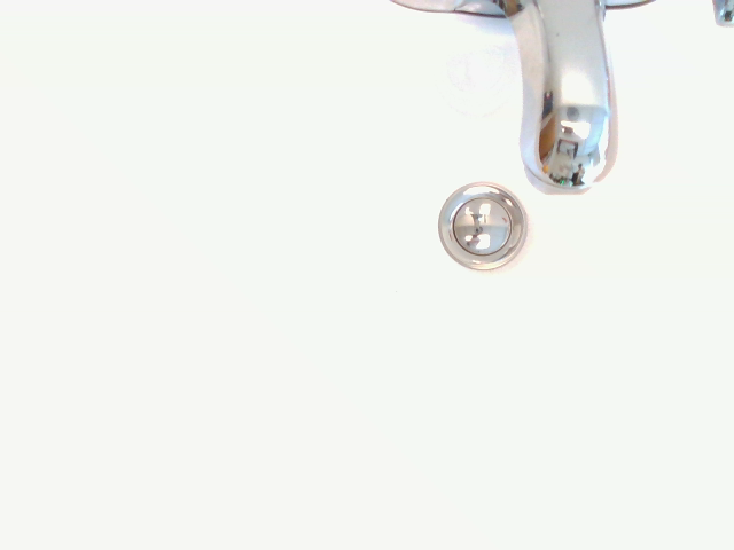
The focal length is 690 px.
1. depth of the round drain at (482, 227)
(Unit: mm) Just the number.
460
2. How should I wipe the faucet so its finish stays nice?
Gently, with a soft cloth
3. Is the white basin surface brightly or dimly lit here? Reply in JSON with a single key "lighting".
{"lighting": "bright"}
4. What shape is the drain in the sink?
The drain is circular.
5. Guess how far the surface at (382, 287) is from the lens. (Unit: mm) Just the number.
466
